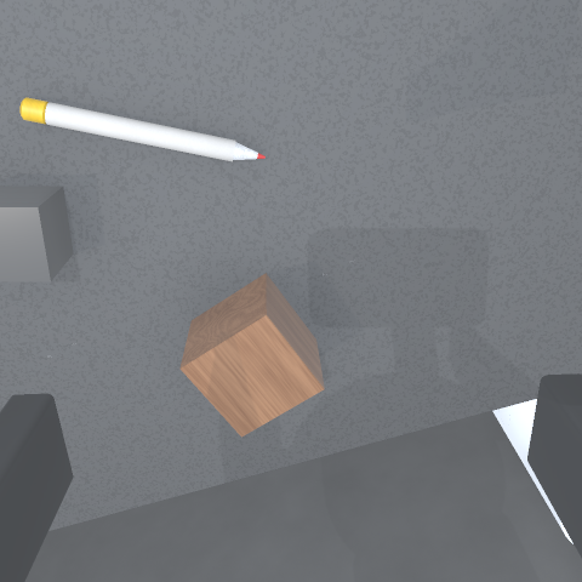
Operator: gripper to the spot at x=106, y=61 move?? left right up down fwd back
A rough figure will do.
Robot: left by 8 cm, then up by 5 cm, then forward by 19 cm
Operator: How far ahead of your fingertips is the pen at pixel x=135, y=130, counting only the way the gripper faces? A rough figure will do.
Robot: about 18 cm
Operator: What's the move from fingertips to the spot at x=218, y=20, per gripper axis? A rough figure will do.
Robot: left by 3 cm, then up by 6 cm, then forward by 19 cm
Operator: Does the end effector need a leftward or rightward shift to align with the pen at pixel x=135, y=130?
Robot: left
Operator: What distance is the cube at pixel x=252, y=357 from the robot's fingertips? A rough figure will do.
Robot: about 16 cm
